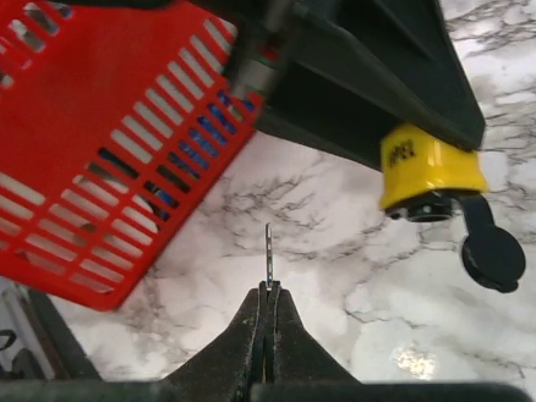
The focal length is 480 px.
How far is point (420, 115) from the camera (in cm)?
17.1
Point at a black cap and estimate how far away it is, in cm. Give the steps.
Pixel: (491, 257)
Endpoints: (465, 221), (517, 289)
Size in pixels = √((517 − 465)² + (289 − 221)²) = 86 px
True size ≈ 2.9 cm
Distance = focal length × true size ÷ size in pixels = 480 × 2.9 ÷ 86 = 16.2 cm
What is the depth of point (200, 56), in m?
0.412
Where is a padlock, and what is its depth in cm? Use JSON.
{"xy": [427, 168], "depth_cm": 17.7}
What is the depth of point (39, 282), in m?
0.391
